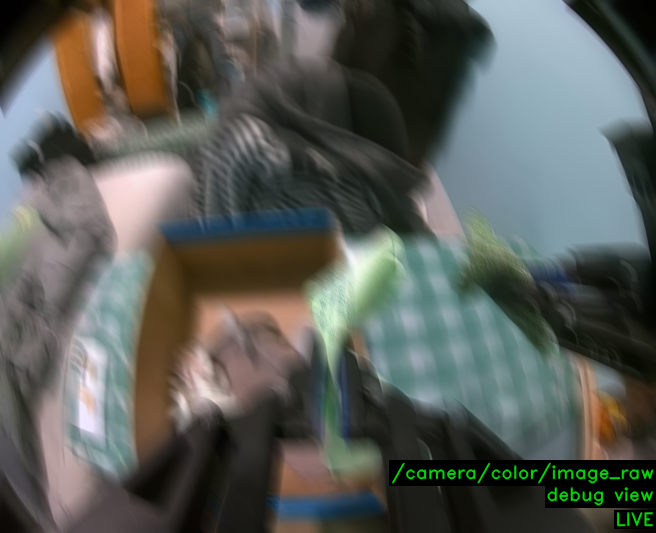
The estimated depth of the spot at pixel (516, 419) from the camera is 26.5cm.
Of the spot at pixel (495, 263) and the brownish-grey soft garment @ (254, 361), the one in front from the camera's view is the spot at pixel (495, 263).
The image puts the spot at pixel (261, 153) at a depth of 42.4cm.
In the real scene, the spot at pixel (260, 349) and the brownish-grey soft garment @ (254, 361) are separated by 1.5cm, point to point.
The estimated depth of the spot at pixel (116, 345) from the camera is 28.5cm.
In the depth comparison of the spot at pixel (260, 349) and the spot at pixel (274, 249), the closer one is the spot at pixel (260, 349).
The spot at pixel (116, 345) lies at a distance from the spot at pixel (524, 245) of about 84.1cm.
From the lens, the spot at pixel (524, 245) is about 45.6cm away.
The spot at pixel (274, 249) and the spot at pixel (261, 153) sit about 22.4cm from each other.
